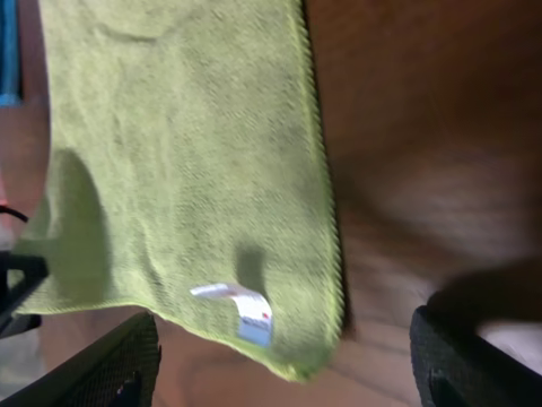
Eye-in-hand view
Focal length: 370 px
fingertips → the green cloth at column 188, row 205: 9.1 centimetres
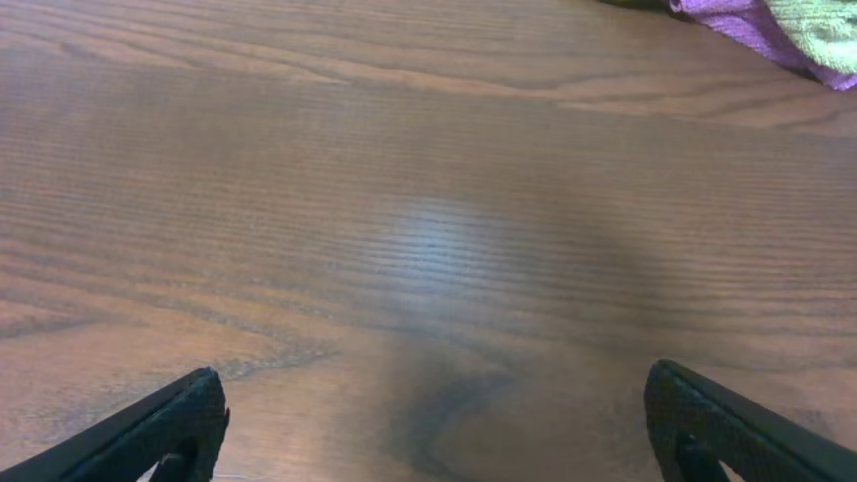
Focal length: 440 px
fingertips → the green cloth at column 817, row 22: 36.1 centimetres
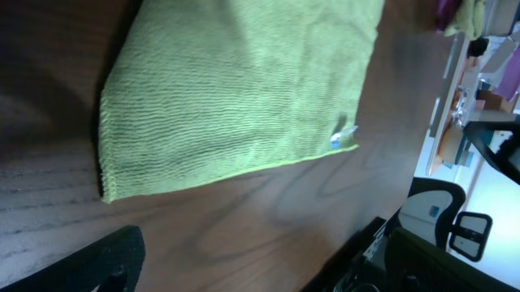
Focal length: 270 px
fingertips → the green cloth at column 231, row 92: 10.7 centimetres
